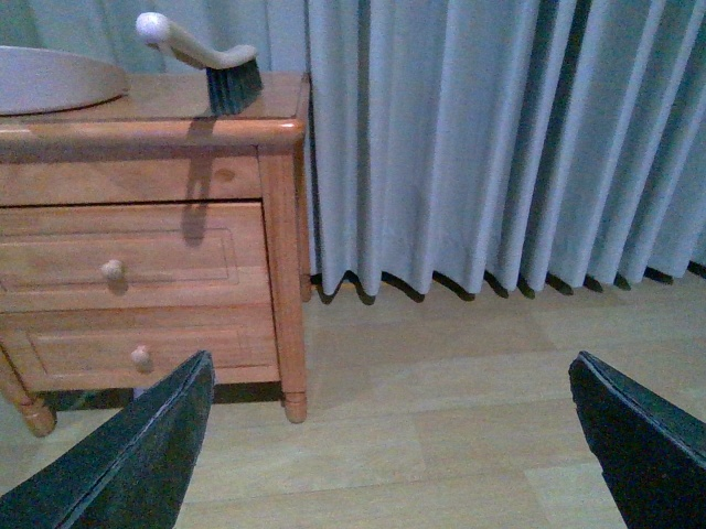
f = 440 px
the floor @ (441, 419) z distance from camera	765mm
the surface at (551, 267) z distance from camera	1020mm
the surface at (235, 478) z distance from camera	654mm
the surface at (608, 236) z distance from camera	940mm
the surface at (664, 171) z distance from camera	853mm
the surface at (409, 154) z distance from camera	852mm
